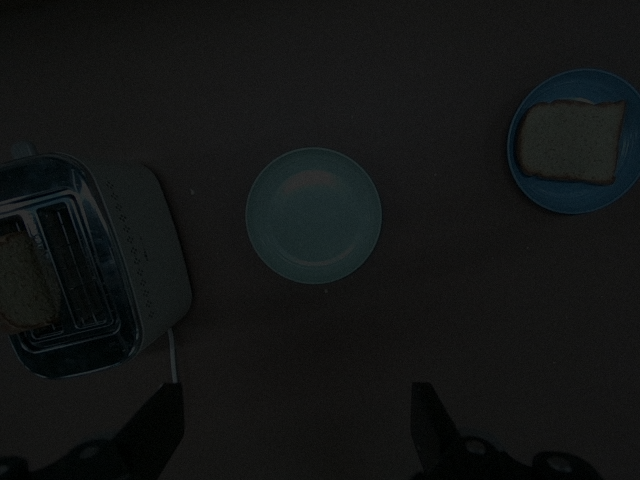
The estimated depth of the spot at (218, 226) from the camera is 59.5 centimeters.
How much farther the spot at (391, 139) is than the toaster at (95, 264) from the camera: 15.0 centimeters.
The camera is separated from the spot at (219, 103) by 56.8 centimeters.
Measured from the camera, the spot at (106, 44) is 56.2 centimeters away.
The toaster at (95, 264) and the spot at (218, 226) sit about 20.3 centimeters from each other.
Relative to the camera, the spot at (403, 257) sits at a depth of 59.1 centimeters.
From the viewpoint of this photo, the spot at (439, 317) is 60.3 centimeters away.
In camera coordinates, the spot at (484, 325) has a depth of 60.2 centimeters.
